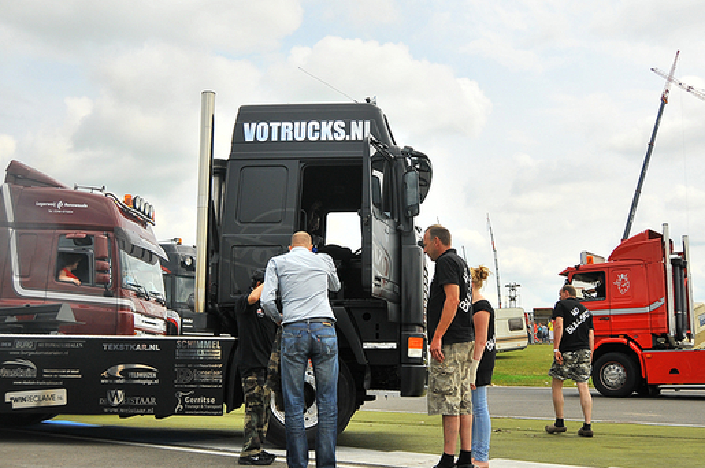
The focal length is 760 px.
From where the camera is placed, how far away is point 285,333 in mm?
5830

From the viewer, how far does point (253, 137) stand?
7.88m

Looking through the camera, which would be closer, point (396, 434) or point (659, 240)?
point (396, 434)

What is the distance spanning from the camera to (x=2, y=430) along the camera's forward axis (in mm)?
8660

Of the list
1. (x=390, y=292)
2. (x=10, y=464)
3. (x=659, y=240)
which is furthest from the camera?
(x=659, y=240)

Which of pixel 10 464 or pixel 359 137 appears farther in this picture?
pixel 359 137

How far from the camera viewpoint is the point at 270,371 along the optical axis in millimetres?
6224

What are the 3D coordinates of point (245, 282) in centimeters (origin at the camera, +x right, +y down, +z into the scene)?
(-104, 48, 750)

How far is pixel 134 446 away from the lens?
7.32 meters

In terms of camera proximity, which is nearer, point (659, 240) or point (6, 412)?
point (6, 412)

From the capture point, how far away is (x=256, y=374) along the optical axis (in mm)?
6566

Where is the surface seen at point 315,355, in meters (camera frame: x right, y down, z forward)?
(-0.28, 0.92, 5.82)

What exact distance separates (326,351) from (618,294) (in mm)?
11212

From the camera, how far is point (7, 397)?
24.4ft

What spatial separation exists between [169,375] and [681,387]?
12285 mm

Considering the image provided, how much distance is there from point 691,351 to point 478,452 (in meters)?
10.2

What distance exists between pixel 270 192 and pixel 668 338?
10.7 m

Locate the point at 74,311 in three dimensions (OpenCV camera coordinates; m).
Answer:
(-3.04, 0.85, 8.42)

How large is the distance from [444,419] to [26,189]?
574cm

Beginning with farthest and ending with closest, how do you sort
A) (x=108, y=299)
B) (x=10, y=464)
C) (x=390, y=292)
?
(x=108, y=299), (x=390, y=292), (x=10, y=464)

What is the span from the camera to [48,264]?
28.3ft

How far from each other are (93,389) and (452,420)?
3.72 m

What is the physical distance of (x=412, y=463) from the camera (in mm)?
6439
